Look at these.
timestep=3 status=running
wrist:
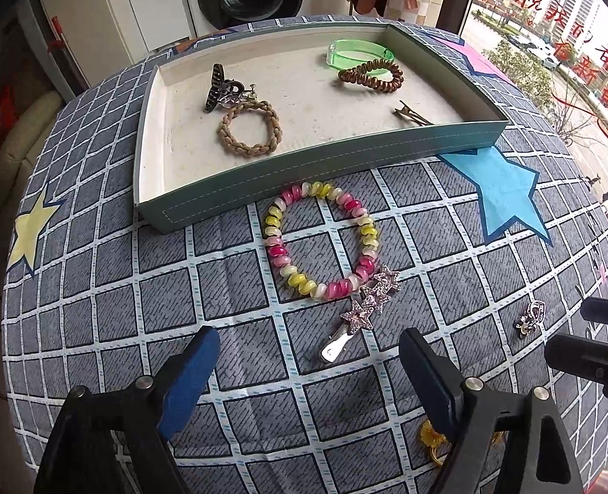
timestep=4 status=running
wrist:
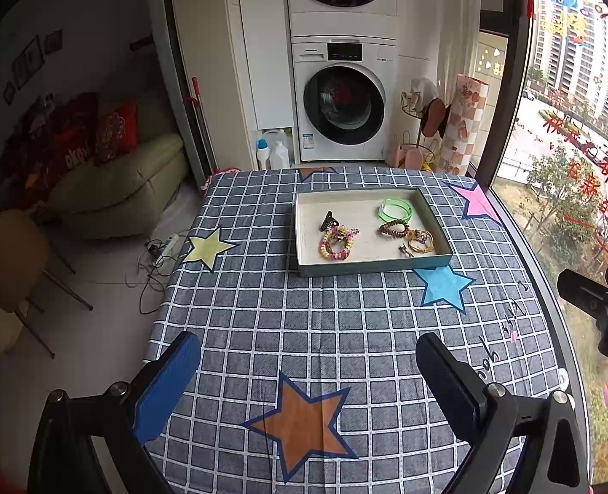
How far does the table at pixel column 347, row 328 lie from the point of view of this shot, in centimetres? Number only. 38.5
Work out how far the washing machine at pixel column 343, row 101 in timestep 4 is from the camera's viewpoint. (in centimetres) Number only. 129.9
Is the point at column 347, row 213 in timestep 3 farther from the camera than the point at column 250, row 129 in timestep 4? nope
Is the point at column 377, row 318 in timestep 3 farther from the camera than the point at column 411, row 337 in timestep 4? nope
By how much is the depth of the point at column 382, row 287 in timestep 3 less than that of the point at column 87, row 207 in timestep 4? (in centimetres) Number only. 92.8
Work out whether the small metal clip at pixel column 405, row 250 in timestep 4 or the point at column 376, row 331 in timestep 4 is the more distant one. small metal clip at pixel column 405, row 250 in timestep 4
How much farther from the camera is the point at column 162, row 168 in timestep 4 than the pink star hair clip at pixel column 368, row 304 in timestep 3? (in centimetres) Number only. 103.3
